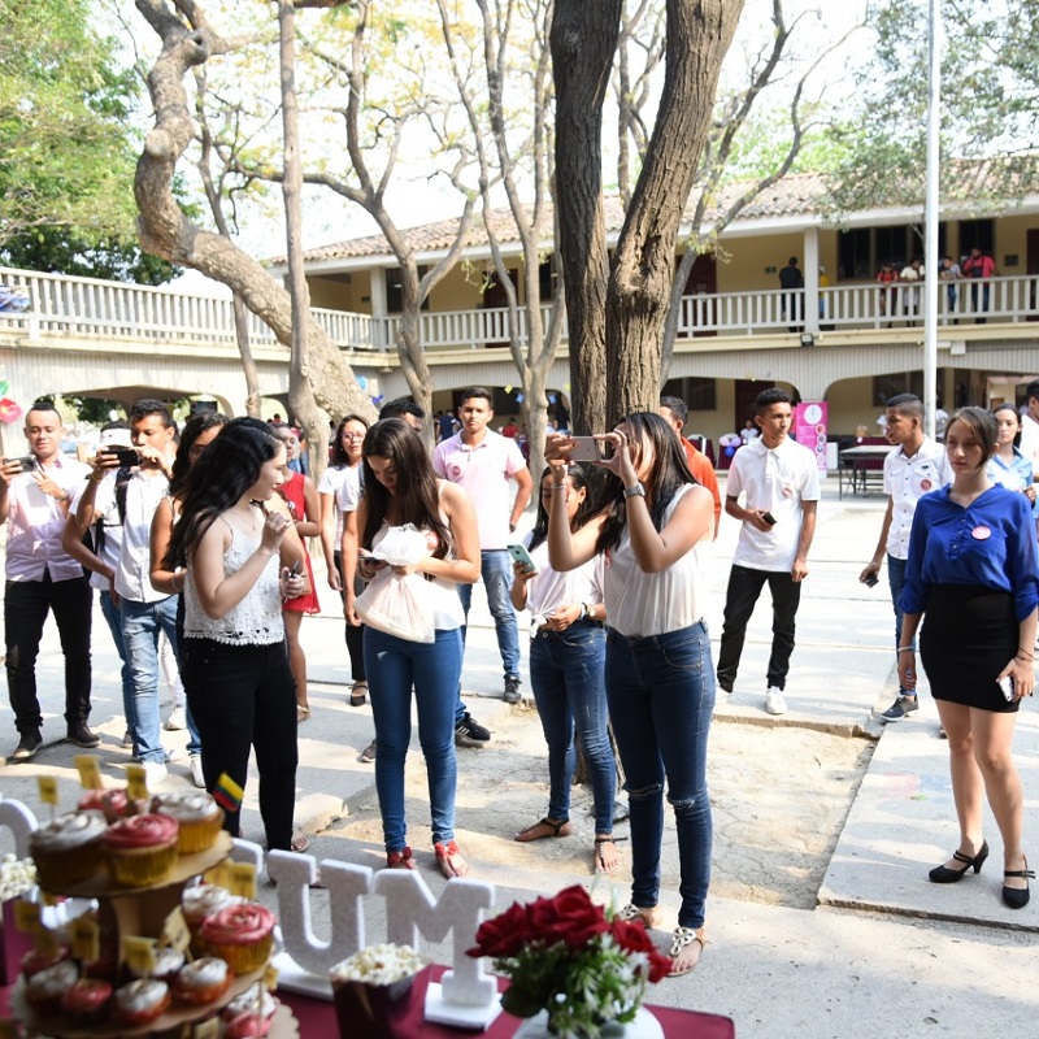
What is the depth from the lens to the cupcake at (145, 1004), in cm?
144.6
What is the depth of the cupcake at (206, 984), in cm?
150.6
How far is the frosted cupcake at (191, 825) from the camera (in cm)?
160.9
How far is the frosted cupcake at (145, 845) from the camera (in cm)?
148.4
